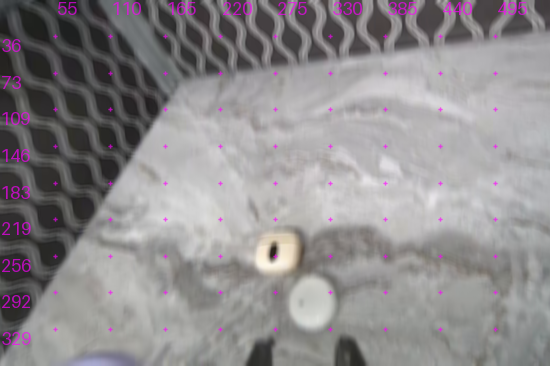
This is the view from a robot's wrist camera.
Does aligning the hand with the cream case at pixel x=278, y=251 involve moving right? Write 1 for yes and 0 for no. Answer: 0
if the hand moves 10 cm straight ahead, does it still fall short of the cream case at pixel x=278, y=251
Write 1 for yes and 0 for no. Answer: 1
